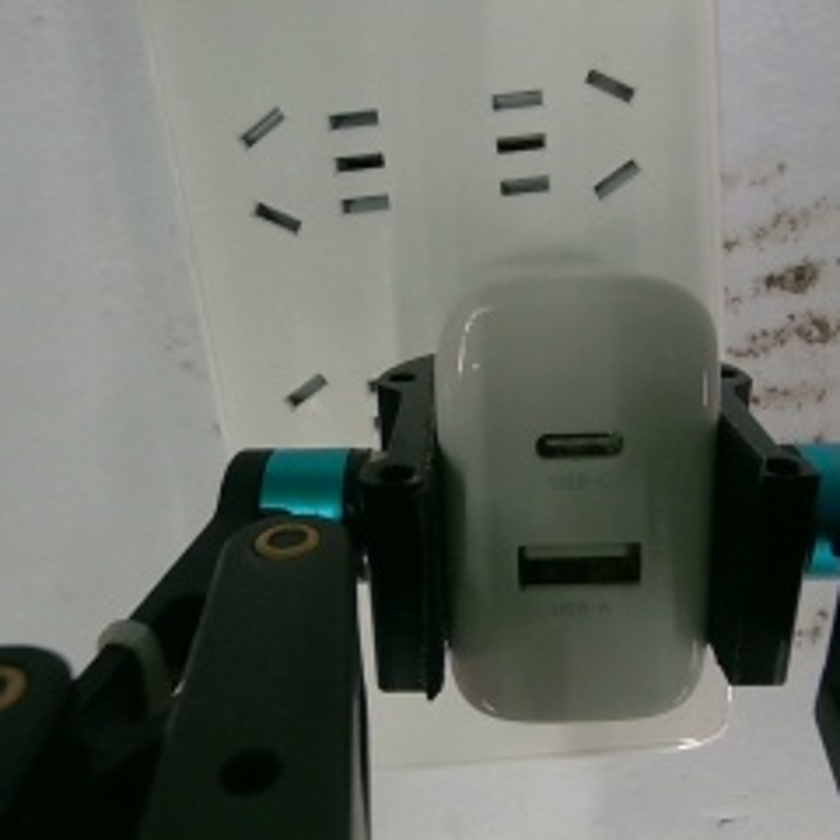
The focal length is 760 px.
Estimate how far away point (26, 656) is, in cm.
6.0
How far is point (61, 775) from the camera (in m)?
0.055
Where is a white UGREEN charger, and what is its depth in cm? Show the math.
Position in the image: (579, 369)
Edges: (575, 278), (575, 719)
Span in pixels = 719 - 278 = 441 px
Actual span ≈ 5.5 cm
Distance from the camera = focal length × actual span / span in pixels = 760 × 5.5 / 441 = 9.5 cm
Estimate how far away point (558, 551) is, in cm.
9.3
